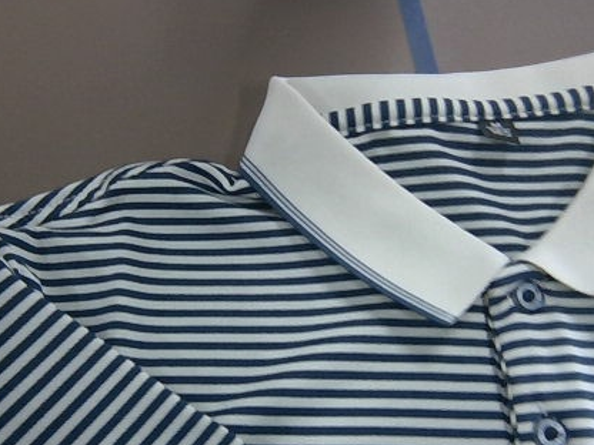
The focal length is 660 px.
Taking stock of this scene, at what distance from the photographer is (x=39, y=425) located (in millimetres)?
201

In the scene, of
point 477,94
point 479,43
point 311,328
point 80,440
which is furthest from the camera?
point 479,43

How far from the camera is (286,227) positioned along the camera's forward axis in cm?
24.8

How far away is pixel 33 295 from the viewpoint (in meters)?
0.22

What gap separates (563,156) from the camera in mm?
272

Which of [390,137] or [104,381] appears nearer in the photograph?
[104,381]

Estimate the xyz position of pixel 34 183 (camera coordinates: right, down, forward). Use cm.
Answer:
(-10.1, -1.5, 25.6)

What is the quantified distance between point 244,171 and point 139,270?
54mm

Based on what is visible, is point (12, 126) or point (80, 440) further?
point (12, 126)

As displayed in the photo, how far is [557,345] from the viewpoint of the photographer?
9.06 inches

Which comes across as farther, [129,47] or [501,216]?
[129,47]

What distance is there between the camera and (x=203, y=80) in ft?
0.93

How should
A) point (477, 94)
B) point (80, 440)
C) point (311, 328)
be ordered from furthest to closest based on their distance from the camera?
point (477, 94) → point (311, 328) → point (80, 440)

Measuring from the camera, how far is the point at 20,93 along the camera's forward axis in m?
0.28

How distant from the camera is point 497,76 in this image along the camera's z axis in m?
0.29

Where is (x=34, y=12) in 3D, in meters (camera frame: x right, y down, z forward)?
(-0.115, -0.092, 0.296)

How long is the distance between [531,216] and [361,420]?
0.11m

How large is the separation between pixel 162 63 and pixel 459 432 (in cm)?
19.0

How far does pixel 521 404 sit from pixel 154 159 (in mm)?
163

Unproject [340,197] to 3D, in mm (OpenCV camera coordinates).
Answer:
(16, -9, 249)

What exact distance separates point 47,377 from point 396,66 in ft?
0.63

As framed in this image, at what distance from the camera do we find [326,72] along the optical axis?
0.957 ft

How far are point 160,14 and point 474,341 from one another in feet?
0.63
